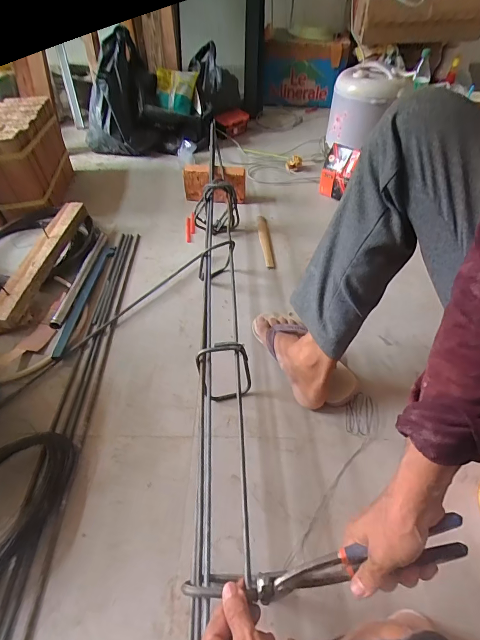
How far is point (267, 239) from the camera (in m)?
0.970
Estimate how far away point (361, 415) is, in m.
0.629
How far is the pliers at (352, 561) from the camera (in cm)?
36.5
